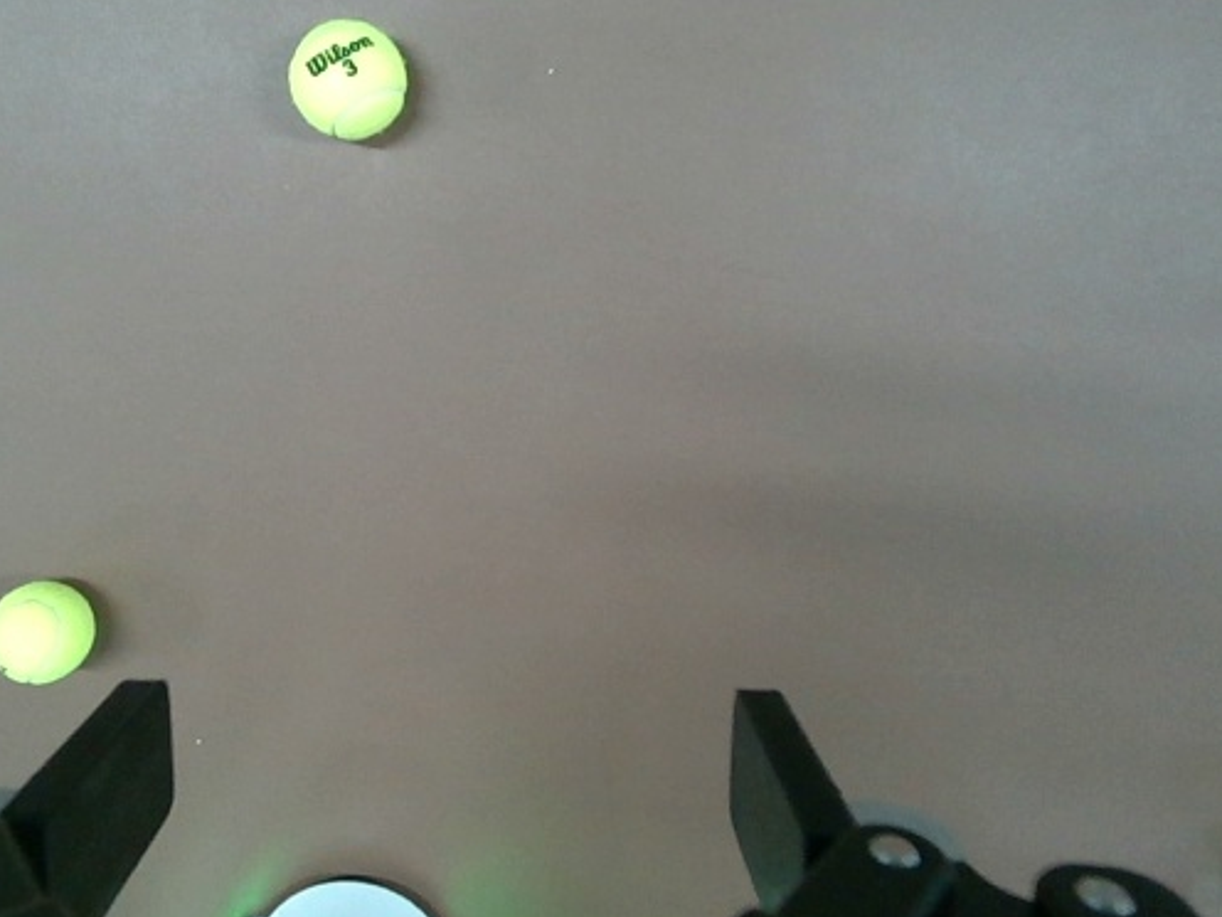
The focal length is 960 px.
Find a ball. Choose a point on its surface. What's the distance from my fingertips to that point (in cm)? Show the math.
Where the fingertips would meet: at (452, 743), depth ≈ 16.4 cm
Ball: at (348, 70), depth ≈ 54.3 cm
Forward = object depth − fingertip depth = 54.3 − 16.4 = 37.9 cm
Right of the fingertips ≈ -8.3 cm
Down from the fingertips ≈ -24.0 cm
Total distance = √(forward² + right² + down²) = √(37.9² + (-8.3)² + (-24.0)²) = 45.6 cm
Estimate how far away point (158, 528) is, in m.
0.665
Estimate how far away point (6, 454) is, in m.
0.656
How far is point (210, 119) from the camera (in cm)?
61.0
